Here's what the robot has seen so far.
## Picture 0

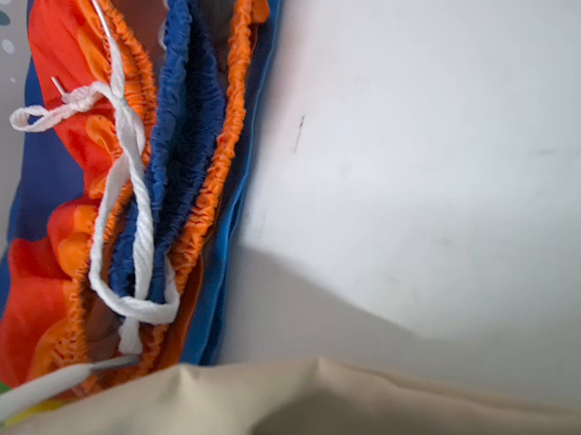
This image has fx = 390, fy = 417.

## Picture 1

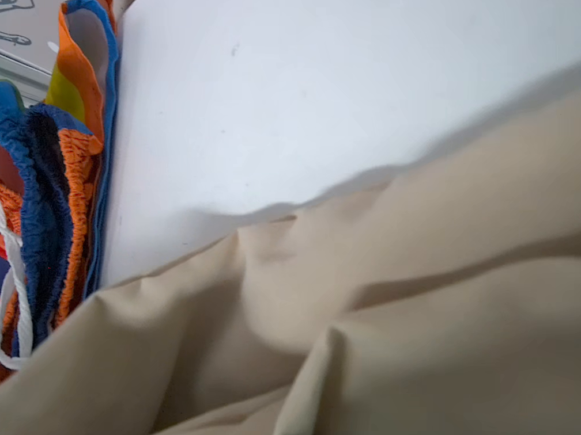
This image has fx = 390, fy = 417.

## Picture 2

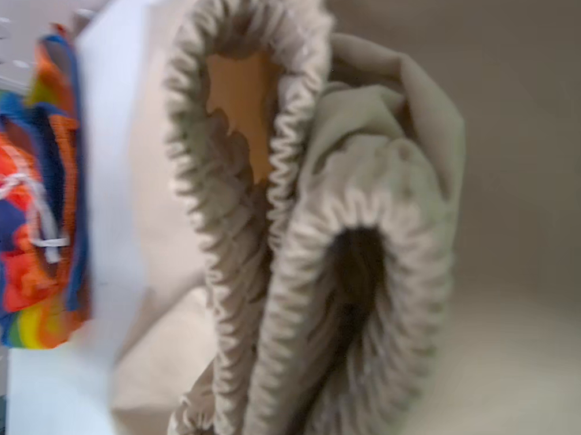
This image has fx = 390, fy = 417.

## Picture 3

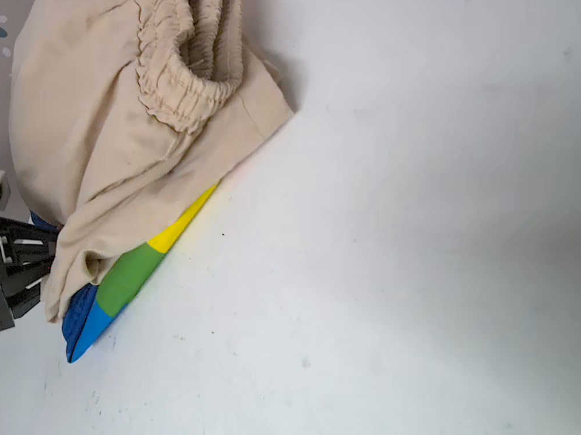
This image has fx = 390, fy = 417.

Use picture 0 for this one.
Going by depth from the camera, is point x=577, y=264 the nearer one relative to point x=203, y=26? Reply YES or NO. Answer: YES
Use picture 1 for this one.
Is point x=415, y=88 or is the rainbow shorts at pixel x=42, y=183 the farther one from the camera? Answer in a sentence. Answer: I think the rainbow shorts at pixel x=42, y=183.
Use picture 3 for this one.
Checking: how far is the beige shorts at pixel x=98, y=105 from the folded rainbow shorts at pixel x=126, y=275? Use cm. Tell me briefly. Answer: Straight line: 11.9 centimetres.
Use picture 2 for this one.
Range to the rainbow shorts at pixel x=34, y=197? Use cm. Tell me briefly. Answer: About 37.3 centimetres.
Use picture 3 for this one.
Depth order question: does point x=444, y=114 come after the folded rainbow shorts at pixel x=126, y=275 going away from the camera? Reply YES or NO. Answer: NO
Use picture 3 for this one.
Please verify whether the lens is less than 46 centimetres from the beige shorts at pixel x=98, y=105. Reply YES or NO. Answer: YES
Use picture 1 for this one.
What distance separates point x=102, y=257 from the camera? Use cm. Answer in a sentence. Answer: That's 22.2 centimetres.
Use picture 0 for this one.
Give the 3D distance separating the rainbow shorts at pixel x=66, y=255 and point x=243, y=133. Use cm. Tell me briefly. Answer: 9.0 centimetres or so.
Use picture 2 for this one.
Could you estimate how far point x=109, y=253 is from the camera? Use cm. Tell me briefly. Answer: Estimated at 34.1 centimetres.
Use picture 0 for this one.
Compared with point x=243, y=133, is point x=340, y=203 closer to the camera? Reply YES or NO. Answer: YES
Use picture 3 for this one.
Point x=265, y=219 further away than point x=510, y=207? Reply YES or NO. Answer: YES
